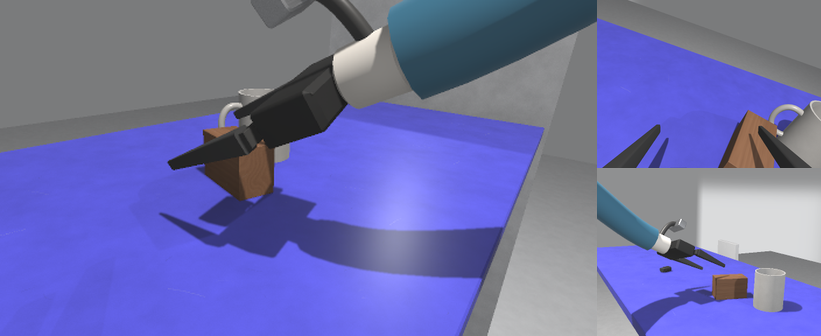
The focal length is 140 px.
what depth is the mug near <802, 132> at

0.216 meters

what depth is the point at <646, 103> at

0.263 meters

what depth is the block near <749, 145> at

0.175 meters

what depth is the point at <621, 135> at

0.204 meters

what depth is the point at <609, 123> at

0.213 meters

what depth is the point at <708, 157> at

0.215 meters

